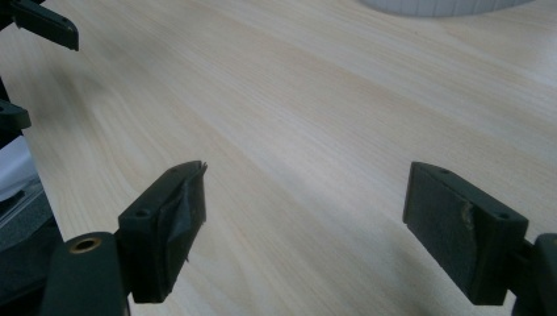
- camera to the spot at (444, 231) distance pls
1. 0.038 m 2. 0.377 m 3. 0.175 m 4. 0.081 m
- 4
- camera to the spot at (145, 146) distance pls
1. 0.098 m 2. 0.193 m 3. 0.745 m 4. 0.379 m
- 2
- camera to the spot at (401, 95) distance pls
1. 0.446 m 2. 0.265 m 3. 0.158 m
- 3
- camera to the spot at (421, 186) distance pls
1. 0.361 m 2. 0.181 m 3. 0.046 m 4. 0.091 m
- 4
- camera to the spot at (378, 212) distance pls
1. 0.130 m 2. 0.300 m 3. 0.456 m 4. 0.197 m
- 1
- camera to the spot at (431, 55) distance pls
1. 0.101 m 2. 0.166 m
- 2
